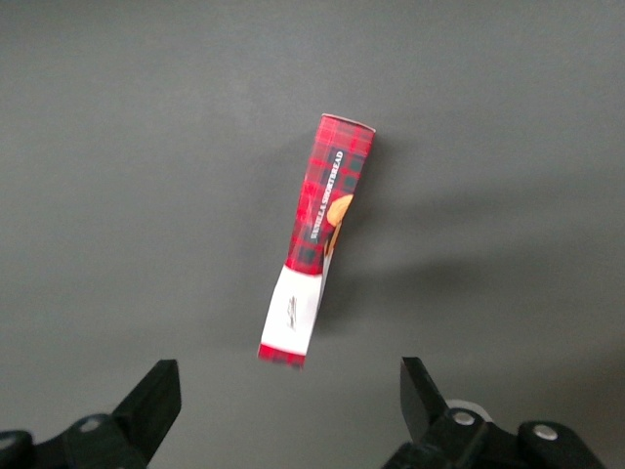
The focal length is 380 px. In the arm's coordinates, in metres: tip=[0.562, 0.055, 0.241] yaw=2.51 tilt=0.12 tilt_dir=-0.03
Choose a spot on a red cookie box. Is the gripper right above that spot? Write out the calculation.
Red cookie box: pixel (319, 234)
Where the gripper would land: (316, 264)
Error right in the image ≈ 0.004 m
Error up in the image ≈ 0.025 m
Image right, in the arm's axes = (cos(yaw), sin(yaw)) = (cos(2.51), sin(2.51)) = (-0.807, 0.590)
Image up, in the arm's axes = (-sin(yaw), cos(yaw)) = (-0.590, -0.807)
Move = error right · image right + error up · image up = 0.004 · (-0.807, 0.590) + 0.025 · (-0.590, -0.807) = (-0.018, -0.018) m
Target = tip + move = (0.562, 0.055) + (-0.018, -0.018) = (0.544, 0.037) m
Distance to move = √((-0.018)² + (-0.018)²) = 0.025 m
Lined up (within 0.02 m)? 0.025 ≥ 0.02, so no
